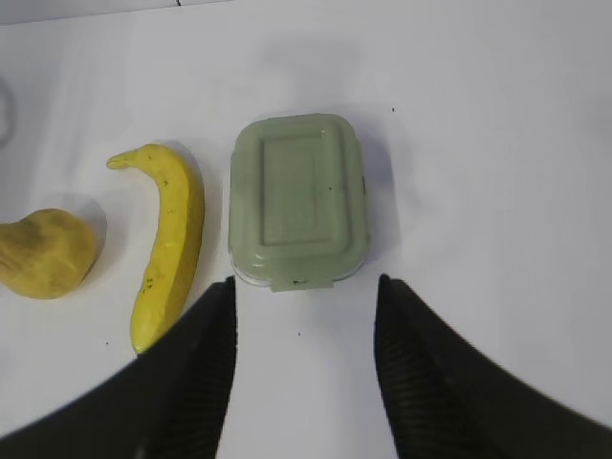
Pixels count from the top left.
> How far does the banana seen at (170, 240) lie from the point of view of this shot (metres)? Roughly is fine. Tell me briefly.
The range from the camera to the banana seen at (170, 240) is 0.38 metres.
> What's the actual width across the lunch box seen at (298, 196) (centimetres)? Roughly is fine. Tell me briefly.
The lunch box seen at (298, 196) measures 11 centimetres across.
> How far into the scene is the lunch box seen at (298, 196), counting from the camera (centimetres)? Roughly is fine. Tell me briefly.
In camera coordinates, the lunch box seen at (298, 196) has a depth of 36 centimetres.
